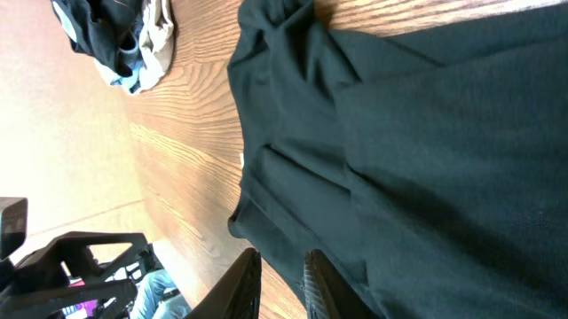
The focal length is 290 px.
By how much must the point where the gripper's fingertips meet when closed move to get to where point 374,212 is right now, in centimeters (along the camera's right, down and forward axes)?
(5.8, -0.1, 8.5)

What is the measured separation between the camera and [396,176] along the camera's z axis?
17.2cm

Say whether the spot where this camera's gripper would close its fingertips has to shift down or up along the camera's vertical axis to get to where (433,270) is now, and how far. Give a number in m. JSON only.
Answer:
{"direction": "down", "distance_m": 0.026}

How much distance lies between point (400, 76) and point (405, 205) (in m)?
0.07

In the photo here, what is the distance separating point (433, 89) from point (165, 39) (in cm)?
37.9

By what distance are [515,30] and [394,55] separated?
56 mm

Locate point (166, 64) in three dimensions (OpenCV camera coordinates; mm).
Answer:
(-180, -147, 448)

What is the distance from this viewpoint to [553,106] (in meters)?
0.12

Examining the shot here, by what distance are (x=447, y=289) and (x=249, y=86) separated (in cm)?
22.3

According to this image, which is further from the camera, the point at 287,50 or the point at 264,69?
the point at 264,69

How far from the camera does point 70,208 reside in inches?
31.42

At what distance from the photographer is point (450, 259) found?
148mm

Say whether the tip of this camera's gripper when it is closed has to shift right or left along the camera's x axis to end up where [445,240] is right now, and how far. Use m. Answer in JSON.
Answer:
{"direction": "right", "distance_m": 0.087}

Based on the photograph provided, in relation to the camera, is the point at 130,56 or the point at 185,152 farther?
the point at 185,152

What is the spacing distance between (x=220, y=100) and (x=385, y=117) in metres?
0.23

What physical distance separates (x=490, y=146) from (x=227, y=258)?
385 mm

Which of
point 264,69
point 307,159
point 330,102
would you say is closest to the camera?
point 330,102

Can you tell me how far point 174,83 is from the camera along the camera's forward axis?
468 mm

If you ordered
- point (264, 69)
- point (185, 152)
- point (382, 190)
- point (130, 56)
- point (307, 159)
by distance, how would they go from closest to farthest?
point (382, 190)
point (307, 159)
point (264, 69)
point (130, 56)
point (185, 152)

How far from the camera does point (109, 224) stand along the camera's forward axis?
2.815 feet

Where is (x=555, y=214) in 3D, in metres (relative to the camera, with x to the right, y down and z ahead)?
(0.116, 0.024, 0.121)

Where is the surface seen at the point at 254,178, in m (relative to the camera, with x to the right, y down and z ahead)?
(-0.027, 0.020, 0.282)

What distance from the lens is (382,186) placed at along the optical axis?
0.18 meters

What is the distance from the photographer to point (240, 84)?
0.28 meters

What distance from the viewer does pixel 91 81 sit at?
2.490ft

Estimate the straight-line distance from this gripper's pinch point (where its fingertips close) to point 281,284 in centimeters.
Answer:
25.4

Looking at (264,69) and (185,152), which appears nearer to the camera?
(264,69)
